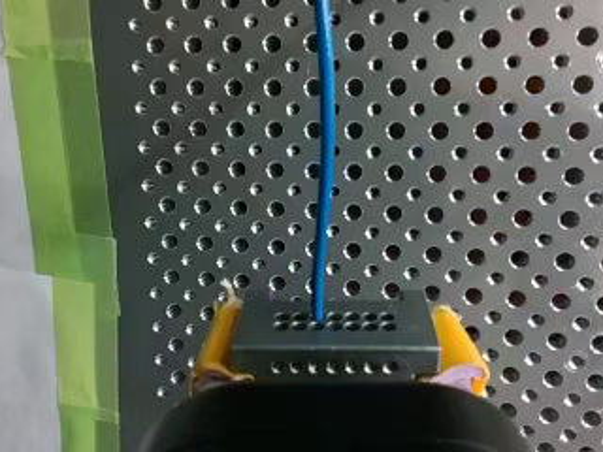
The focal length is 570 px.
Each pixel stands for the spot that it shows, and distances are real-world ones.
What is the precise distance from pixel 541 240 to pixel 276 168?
0.14 meters

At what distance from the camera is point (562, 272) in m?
0.26

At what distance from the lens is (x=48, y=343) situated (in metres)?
0.34

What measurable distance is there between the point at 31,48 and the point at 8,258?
0.395ft

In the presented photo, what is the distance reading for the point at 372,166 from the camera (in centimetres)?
27.5

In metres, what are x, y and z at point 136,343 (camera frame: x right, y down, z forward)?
(-0.094, 0.068, 0.329)

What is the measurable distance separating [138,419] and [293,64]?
22.3 cm

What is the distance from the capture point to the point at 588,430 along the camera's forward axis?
0.28 meters

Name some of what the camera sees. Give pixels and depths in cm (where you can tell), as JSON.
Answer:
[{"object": "dark grey rectangular connector block", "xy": [336, 330], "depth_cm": 10.9}, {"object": "perforated metal counter", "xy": [537, 170], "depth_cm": 25.7}, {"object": "thin blue cable", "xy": [325, 149]}]

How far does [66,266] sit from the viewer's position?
0.33m

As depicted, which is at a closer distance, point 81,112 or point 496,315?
point 496,315

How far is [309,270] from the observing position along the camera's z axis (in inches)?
11.58

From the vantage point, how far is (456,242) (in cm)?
27.3

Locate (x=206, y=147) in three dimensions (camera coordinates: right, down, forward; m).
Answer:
(-0.049, -0.040, 0.294)

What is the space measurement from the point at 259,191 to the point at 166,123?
0.06m

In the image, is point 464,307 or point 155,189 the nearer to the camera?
point 464,307

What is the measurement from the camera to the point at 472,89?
0.26 m

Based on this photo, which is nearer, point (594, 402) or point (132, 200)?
point (594, 402)
